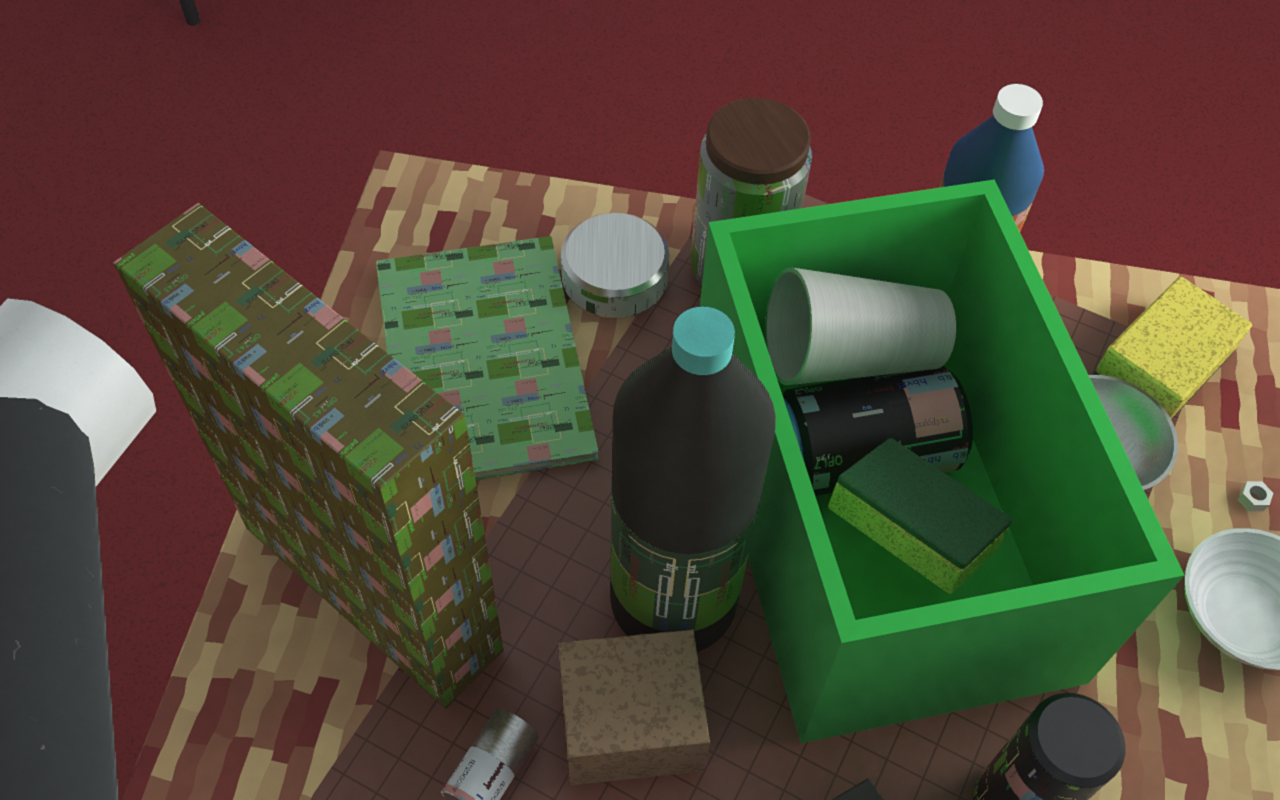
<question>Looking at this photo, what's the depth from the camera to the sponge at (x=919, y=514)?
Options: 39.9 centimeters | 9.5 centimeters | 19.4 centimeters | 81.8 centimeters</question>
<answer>81.8 centimeters</answer>
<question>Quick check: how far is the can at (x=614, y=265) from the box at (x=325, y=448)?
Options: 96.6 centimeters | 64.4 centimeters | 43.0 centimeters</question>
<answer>43.0 centimeters</answer>
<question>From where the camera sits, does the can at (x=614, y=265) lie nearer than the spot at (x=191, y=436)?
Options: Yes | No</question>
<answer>Yes</answer>
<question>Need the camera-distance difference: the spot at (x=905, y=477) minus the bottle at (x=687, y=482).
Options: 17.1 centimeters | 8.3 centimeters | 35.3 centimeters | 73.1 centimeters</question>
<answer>17.1 centimeters</answer>
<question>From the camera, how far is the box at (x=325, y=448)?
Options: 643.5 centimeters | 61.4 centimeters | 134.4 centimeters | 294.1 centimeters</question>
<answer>61.4 centimeters</answer>
